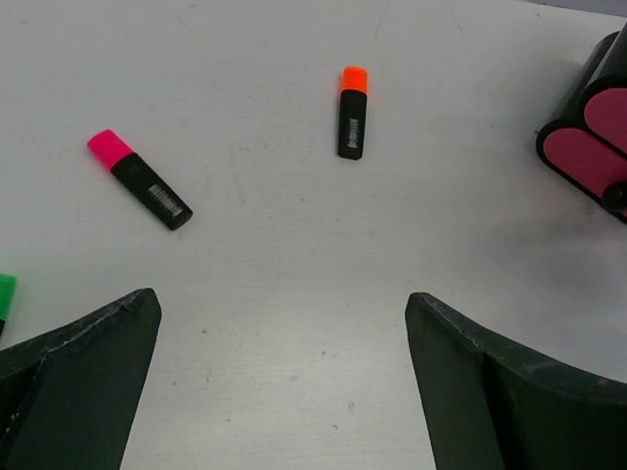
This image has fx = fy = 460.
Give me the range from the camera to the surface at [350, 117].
449 millimeters.
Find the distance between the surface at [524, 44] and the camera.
586 millimeters.
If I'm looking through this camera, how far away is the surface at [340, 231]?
409 millimeters.
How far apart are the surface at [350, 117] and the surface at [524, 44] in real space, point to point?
295 millimeters.
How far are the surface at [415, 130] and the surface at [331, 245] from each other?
168 millimeters.
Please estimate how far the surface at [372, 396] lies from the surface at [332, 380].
34 millimeters.
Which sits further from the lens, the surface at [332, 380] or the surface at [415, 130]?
The surface at [415, 130].
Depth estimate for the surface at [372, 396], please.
353 millimeters.
